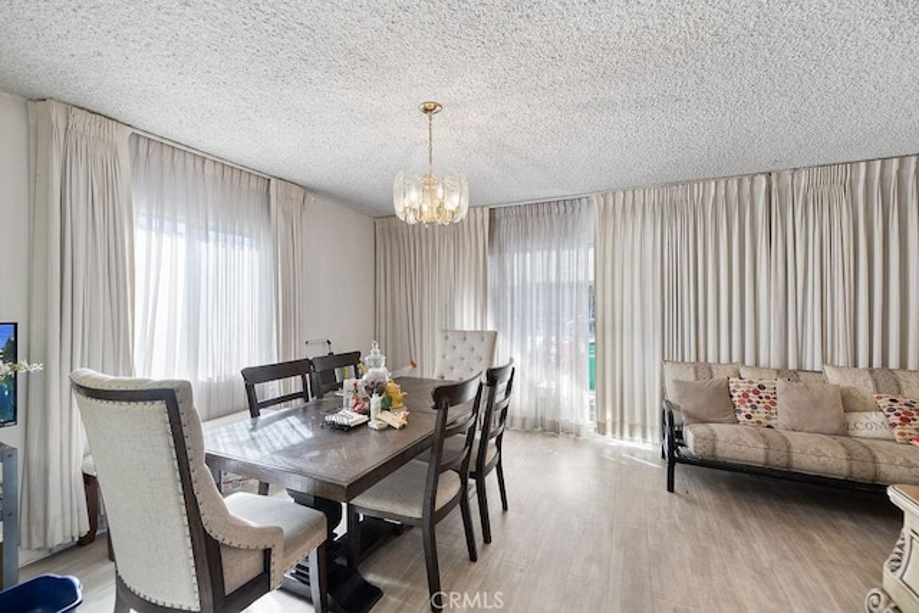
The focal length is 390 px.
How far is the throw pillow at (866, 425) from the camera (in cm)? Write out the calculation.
Edges: (846, 429), (891, 429)
Actual size ≈ 31.8 cm
Size in pixels = 891 − 846 = 45 px
Depth = focal length × actual size ÷ size in pixels = 390 × 31.8 ÷ 45 = 275.6 cm
